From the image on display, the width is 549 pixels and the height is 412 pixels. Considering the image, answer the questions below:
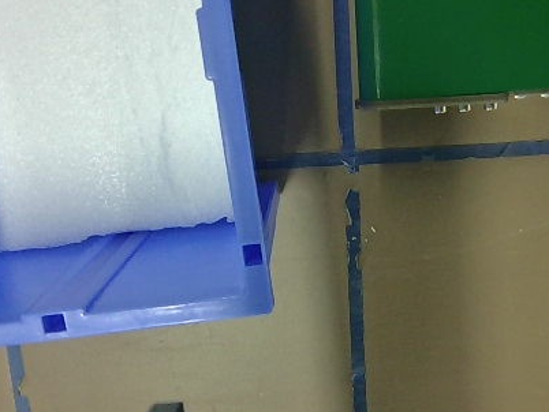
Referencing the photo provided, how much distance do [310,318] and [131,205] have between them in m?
0.145

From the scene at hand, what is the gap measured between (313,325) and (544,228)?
17.2cm

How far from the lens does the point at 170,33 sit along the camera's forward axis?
1.219 feet

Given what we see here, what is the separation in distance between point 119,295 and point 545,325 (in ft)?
0.971

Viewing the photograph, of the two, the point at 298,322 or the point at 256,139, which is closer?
the point at 256,139

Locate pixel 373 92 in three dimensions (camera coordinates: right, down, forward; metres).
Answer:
(0.053, -0.061, 0.335)

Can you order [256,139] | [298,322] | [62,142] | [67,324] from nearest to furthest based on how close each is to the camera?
[67,324] < [62,142] < [256,139] < [298,322]

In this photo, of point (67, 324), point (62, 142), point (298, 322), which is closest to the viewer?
point (67, 324)

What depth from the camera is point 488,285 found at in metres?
0.432

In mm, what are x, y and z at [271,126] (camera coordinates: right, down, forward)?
(-2, -52, 412)

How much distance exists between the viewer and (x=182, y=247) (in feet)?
1.215

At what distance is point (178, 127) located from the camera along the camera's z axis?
1.257ft

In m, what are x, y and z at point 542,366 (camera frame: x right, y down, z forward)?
(0.193, 0.116, 0.445)

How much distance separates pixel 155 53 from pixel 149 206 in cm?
9.2

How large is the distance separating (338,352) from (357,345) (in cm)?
1.4

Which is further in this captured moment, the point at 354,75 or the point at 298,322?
the point at 298,322

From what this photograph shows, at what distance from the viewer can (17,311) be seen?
1.023ft

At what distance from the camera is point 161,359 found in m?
0.456

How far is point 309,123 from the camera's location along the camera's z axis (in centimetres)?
41.0

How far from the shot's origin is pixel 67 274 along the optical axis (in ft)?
1.143

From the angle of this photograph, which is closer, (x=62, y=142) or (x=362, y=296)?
(x=62, y=142)

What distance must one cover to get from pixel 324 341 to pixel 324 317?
0.061 ft

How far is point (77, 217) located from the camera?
1.305 feet
